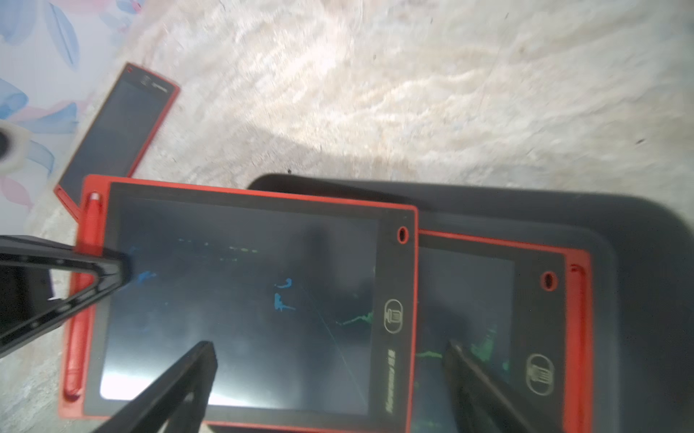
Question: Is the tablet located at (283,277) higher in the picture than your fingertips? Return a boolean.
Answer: True.

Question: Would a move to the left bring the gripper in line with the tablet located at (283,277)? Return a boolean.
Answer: true

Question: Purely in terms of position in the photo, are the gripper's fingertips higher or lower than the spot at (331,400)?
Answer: Higher.

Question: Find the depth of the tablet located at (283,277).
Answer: 16.1 centimetres.

